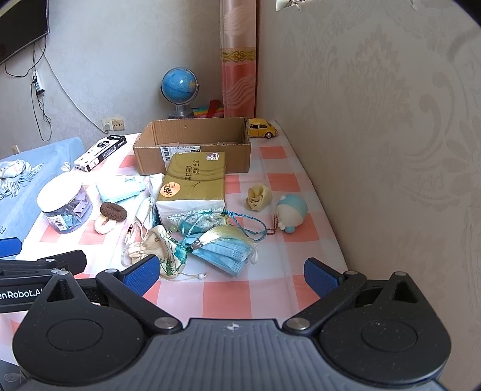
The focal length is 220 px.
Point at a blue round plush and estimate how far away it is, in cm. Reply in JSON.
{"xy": [291, 212], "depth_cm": 30.4}
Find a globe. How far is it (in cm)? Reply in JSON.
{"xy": [179, 87], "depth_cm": 104.4}
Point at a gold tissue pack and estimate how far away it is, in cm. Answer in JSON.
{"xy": [194, 183], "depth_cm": 31.3}
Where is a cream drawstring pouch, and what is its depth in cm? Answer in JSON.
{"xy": [156, 245], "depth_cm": 26.7}
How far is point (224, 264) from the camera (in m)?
0.257
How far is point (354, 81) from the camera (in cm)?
23.7
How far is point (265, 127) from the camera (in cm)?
54.3
